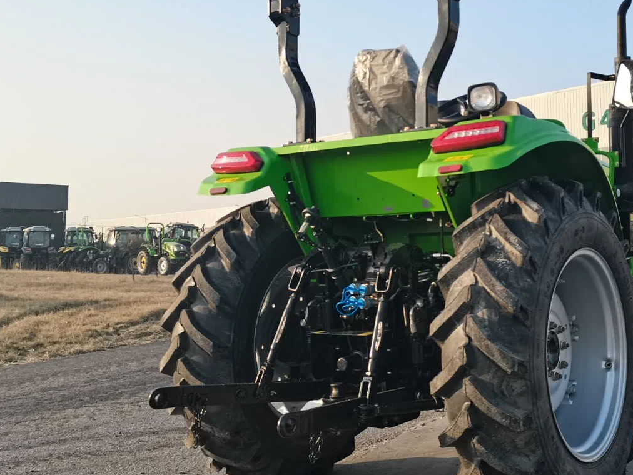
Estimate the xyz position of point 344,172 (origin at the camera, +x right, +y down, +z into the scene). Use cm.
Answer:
(14, -31, 409)

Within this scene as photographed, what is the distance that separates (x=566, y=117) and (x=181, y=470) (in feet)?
107

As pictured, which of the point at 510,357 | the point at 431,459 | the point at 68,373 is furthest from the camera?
the point at 68,373

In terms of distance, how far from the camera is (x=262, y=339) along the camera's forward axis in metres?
4.20

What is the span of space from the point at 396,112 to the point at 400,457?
2.18 meters

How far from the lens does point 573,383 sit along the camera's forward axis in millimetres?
3996

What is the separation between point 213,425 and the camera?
4.12 m

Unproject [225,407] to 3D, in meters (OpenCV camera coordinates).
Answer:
(-0.42, 0.79, 4.12)

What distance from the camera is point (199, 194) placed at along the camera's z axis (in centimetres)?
448

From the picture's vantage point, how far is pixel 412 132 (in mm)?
3688

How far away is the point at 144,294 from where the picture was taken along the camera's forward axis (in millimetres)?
18108

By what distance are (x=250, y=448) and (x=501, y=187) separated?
1.74m

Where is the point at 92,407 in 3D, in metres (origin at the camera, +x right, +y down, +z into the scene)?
(-1.80, 1.36, 7.19)

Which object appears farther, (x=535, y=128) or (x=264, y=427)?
(x=264, y=427)

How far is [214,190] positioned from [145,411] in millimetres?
3149

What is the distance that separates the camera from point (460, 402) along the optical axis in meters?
3.18

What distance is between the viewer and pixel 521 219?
3355 millimetres

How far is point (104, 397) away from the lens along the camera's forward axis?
7.62 meters

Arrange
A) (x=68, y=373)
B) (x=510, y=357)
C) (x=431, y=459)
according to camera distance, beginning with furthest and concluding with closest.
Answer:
1. (x=68, y=373)
2. (x=431, y=459)
3. (x=510, y=357)

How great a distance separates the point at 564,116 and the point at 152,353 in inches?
1116

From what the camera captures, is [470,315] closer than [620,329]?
Yes

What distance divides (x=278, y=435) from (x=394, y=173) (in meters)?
1.42

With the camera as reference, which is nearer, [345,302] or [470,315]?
[470,315]
